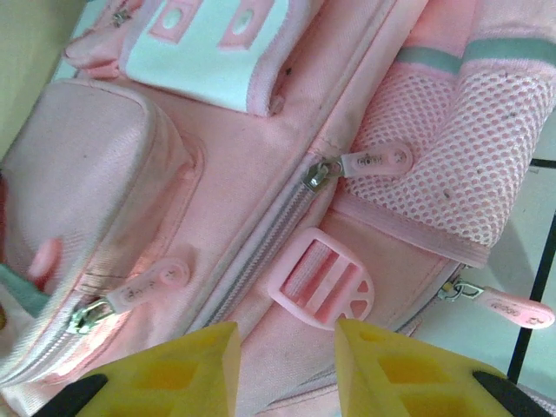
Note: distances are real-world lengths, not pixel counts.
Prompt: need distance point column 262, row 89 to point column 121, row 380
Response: approx 0.111 metres

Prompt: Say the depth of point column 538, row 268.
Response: It's about 0.145 metres away.

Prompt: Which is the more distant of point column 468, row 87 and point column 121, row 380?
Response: It would be point column 468, row 87.

